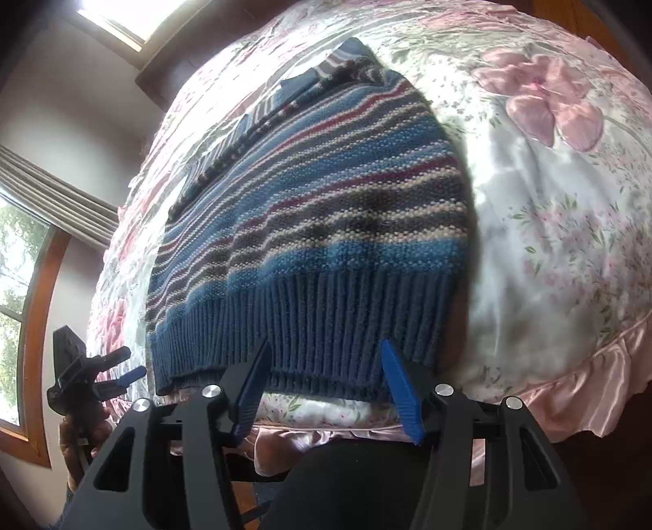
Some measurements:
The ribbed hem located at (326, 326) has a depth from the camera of 6.6 inches.
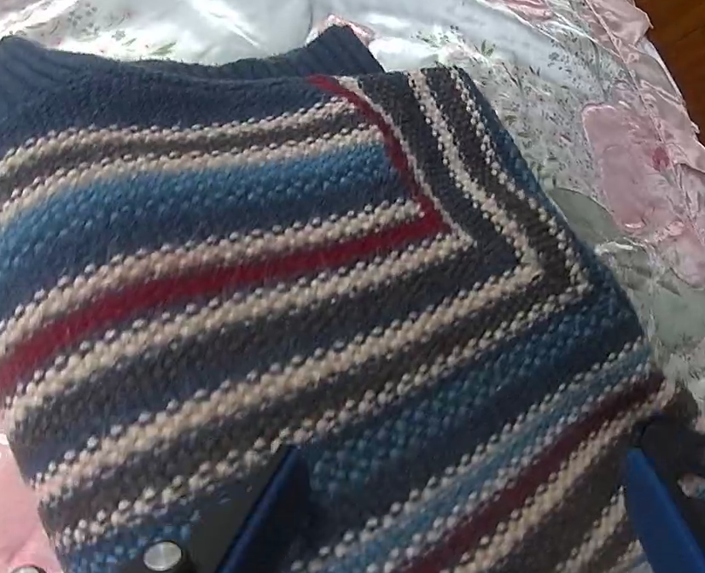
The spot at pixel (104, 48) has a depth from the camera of 9.1 inches.
